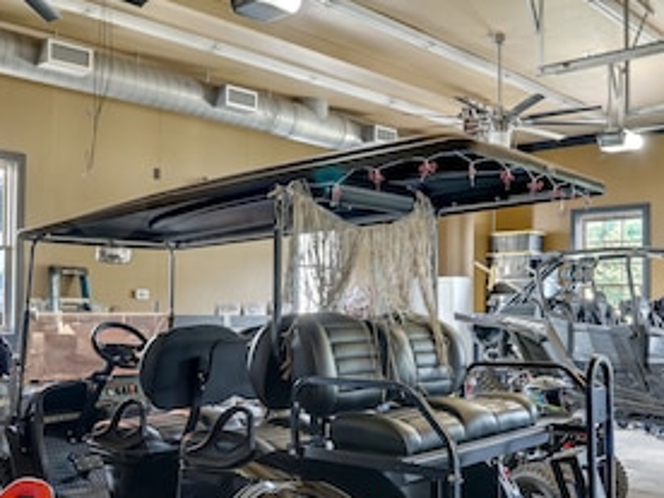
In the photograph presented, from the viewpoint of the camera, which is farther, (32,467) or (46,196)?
(46,196)

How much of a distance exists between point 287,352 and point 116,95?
4644 mm

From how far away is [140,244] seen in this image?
518cm

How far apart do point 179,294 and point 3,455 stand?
386 cm

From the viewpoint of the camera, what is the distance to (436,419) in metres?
2.65

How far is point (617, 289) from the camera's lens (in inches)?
401

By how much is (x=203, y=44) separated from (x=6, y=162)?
225 cm

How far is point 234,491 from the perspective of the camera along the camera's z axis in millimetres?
3240

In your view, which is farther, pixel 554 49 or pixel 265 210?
pixel 554 49

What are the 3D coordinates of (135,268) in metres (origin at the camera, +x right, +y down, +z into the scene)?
(-2.07, 0.22, 8.12)

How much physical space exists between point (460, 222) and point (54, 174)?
5.96 metres

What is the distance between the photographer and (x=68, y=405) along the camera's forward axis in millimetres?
4927

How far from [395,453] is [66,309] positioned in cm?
544

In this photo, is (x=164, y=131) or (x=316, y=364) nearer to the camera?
(x=316, y=364)

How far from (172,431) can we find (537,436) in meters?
2.16

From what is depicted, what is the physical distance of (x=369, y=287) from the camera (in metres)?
3.34

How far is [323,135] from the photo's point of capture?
8821mm

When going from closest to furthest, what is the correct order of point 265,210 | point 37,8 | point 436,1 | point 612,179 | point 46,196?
point 265,210, point 37,8, point 436,1, point 46,196, point 612,179

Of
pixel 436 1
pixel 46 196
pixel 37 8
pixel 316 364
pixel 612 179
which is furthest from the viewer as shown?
pixel 612 179

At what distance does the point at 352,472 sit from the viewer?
3045mm

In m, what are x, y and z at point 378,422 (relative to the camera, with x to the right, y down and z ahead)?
(0.17, 0.64, 2.76)

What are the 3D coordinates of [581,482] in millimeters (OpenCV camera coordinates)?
(926, 869, 2756)

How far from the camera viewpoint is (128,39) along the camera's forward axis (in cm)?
714
